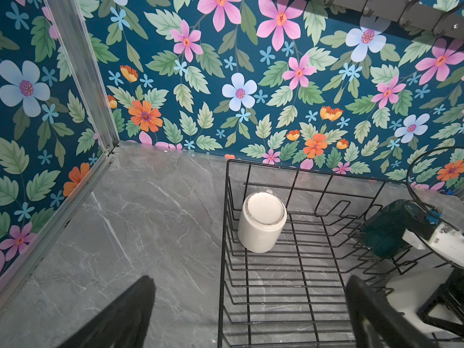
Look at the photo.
Report the depth value at the cream mug.
around 33.6 cm
Give me a length estimate for the cream mug.
around 11.8 cm
What's the grasp width for the cream mug?
around 7.8 cm
